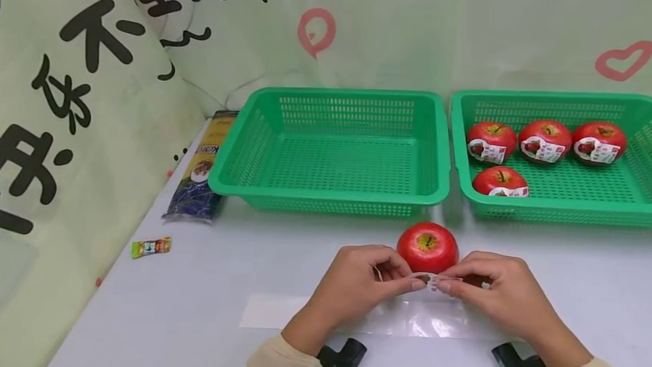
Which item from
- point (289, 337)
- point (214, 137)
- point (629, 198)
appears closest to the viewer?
point (289, 337)

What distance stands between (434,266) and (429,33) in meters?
0.39

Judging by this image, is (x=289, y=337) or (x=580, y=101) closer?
(x=289, y=337)

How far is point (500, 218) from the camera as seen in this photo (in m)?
0.56

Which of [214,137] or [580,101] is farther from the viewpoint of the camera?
[214,137]

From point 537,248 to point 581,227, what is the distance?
89 millimetres

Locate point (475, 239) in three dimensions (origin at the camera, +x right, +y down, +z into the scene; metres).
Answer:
(0.223, 0.094, 0.548)

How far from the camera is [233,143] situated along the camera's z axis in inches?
24.09

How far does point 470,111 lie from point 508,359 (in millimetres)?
428

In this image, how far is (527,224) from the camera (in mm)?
559

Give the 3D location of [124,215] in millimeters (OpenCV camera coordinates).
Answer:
(-317, 55, 630)

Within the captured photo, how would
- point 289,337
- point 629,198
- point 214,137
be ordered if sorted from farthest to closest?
1. point 214,137
2. point 629,198
3. point 289,337

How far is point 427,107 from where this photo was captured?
2.076ft

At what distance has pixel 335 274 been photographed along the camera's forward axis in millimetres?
448

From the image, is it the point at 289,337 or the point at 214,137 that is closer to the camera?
the point at 289,337

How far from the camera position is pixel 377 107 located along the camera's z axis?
0.68 meters

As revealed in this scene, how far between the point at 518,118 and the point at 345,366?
52.0cm

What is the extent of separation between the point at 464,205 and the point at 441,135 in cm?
13.8

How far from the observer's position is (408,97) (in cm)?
62.9

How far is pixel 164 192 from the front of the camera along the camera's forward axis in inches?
27.02

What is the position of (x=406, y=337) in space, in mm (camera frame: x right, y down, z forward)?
(100, 210, 470)

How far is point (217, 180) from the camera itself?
566 millimetres

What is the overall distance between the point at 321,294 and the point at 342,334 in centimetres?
7.7
